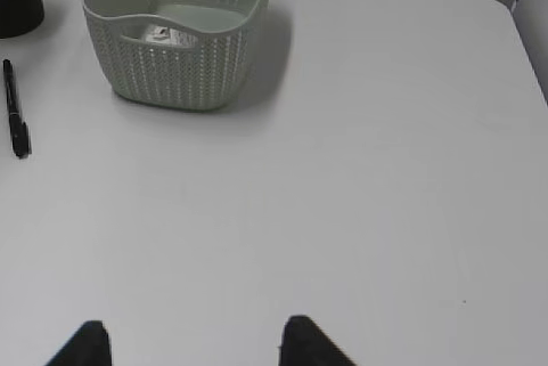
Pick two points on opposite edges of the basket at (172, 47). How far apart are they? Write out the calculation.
Actual size ≈ 13.8 cm
Edge pixels: (95, 50), (254, 50)
Size in the image = 254 - 95 = 159 px
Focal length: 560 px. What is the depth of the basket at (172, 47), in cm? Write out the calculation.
Distance from the camera = focal length * actual size / size in the image = 560 * 13.8 / 159 = 48.6 cm
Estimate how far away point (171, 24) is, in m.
0.471
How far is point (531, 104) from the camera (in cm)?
52.2
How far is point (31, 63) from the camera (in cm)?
56.0
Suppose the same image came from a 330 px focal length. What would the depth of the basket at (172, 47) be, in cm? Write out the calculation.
Distance from the camera = focal length * actual size / size in the image = 330 * 13.8 / 159 = 28.6 cm
